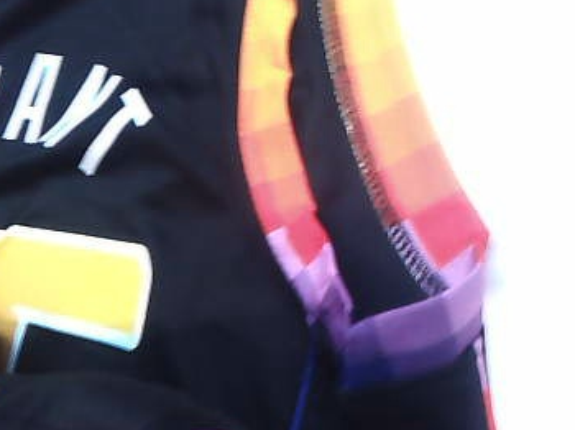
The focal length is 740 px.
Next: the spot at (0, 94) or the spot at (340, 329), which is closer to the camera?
the spot at (340, 329)

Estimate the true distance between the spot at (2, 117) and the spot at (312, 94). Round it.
around 16 centimeters

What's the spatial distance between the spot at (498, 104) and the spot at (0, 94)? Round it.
around 23 centimeters

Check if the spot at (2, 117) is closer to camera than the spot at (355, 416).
nope

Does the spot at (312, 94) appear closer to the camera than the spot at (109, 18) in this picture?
yep

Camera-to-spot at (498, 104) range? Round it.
around 24 centimeters

